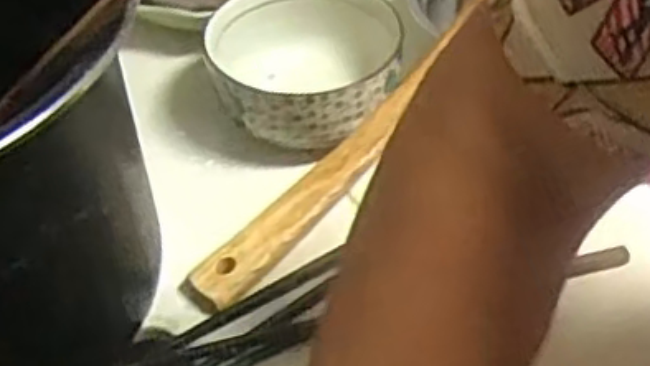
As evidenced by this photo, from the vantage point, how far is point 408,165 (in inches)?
11.54

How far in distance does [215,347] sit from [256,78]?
182 mm

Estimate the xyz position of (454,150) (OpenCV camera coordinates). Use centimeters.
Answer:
(3.8, -0.9, 27.7)

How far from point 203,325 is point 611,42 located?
0.259 m

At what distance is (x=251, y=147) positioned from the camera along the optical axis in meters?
0.537

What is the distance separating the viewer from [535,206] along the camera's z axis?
0.904 ft

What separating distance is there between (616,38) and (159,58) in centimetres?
38.3

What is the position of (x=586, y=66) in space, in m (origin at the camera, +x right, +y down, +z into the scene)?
(0.067, -0.030, 0.241)

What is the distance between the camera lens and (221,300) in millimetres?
444

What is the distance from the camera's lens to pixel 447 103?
0.277 m

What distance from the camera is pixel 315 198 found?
18.29 inches

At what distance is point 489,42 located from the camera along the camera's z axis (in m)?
0.263

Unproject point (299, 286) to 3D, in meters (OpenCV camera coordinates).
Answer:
(-0.012, 0.049, 0.452)

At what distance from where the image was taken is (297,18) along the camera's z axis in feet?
1.762

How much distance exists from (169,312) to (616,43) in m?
0.278

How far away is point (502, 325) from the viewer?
0.283m
